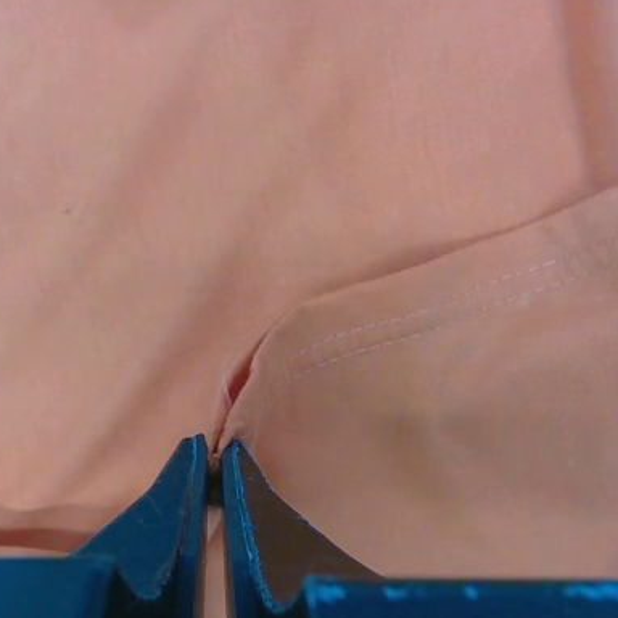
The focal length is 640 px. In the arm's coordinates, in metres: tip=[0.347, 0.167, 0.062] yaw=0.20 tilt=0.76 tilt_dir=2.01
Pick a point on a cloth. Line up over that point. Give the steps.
Cloth: at (13, 226)
Going straight down, the gripper lands at: (244, 423)
Error right in the image ≈ -0.074 m
Error up in the image ≈ 0.059 m
Image right, in the arm's axes = (cos(yaw), sin(yaw)) = (cos(0.20), sin(0.20)) = (0.980, 0.199)
Image up, in the arm's axes = (-sin(yaw), cos(yaw)) = (-0.199, 0.980)
Move = error right × image right + error up × image up = -0.074 × (0.980, 0.199) + 0.059 × (-0.199, 0.980) = (-0.084, 0.043) m
New position = tip + move = (0.347, 0.167) + (-0.084, 0.043) = (0.263, 0.210) m
Distance to move = √((-0.084)² + 0.043²) = 0.094 m
Lined up to begin with (within 0.02 m)? 0.094 ≥ 0.02, so no
